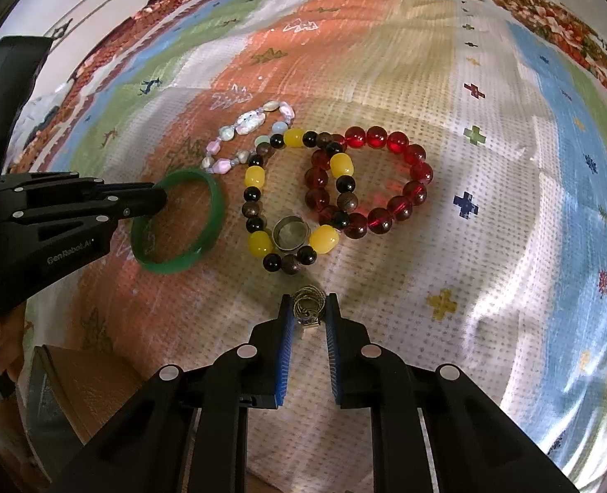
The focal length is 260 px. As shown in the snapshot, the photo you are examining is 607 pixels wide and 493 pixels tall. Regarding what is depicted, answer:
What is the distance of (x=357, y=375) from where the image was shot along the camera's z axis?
0.07 meters

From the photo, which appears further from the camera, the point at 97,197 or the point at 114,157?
the point at 114,157

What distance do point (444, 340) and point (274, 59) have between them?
0.842 ft

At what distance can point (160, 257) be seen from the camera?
0.473 ft

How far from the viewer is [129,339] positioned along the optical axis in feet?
0.43

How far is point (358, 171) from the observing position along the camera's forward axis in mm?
140

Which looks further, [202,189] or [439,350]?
[202,189]

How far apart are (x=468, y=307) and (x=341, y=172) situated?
9.4 centimetres

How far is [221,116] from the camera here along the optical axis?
0.17 meters

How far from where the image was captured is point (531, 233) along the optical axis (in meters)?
0.11

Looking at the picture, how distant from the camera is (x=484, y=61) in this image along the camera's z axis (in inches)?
6.09

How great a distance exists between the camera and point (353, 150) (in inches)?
5.70

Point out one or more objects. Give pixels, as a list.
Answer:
- small ring [308,303]

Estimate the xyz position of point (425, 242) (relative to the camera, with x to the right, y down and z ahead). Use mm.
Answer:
(62, -2, 119)

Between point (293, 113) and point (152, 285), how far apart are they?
0.485ft

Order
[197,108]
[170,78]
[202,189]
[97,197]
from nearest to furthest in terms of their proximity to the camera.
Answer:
[97,197], [202,189], [197,108], [170,78]

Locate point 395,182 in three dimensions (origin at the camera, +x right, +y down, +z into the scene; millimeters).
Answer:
(52, -36, 133)

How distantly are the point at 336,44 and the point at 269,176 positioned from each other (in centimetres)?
16.5
